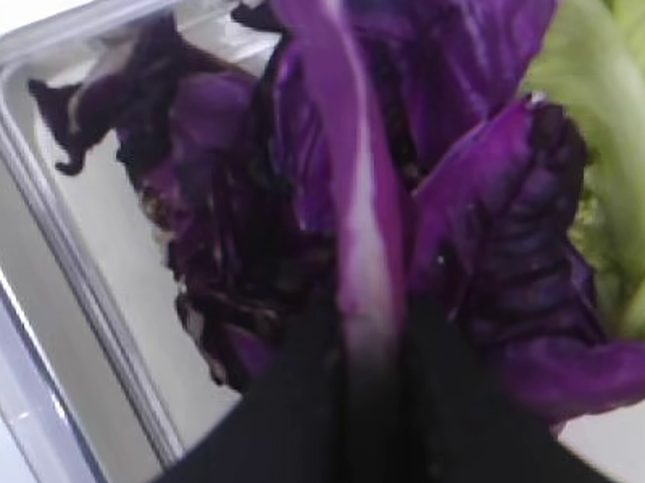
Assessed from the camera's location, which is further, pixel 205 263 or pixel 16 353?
pixel 16 353

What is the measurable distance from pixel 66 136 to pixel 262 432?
0.096 meters

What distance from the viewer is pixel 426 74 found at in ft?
0.528

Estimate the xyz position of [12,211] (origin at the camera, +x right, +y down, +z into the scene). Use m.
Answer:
(-0.070, -0.007, 0.185)

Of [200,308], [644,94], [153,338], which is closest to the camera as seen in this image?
[644,94]

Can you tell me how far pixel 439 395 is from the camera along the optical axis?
0.284 feet

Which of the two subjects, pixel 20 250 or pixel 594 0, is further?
pixel 20 250

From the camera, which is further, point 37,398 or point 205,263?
point 37,398

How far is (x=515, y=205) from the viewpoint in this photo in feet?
0.539

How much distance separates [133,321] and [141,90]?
0.231ft

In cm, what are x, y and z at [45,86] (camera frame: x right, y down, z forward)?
(-5.3, -3.0, 15.2)

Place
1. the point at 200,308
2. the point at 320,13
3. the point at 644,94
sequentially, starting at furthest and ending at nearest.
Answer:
the point at 200,308 → the point at 644,94 → the point at 320,13

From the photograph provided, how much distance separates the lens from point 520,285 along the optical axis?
168 mm

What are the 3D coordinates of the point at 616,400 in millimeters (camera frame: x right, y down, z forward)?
(66, 35, 178)

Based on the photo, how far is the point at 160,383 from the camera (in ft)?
0.692

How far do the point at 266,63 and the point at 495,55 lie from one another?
0.055 m

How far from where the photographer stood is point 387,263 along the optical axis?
107 millimetres

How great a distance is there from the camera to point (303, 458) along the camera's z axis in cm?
7.5

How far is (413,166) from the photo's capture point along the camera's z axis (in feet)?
0.551

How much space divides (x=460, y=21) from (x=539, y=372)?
7.8 centimetres

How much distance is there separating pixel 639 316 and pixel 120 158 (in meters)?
0.118

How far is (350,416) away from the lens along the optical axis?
10.2 centimetres

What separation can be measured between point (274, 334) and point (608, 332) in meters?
0.076
